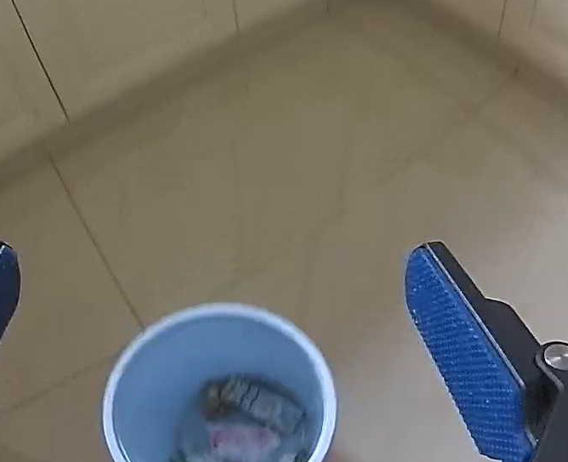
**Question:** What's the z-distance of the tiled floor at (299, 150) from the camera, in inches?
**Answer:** 37.6 inches.

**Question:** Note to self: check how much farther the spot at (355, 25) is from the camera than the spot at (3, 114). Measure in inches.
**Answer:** 12.1 inches.

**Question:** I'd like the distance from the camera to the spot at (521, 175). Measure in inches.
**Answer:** 34.5 inches.

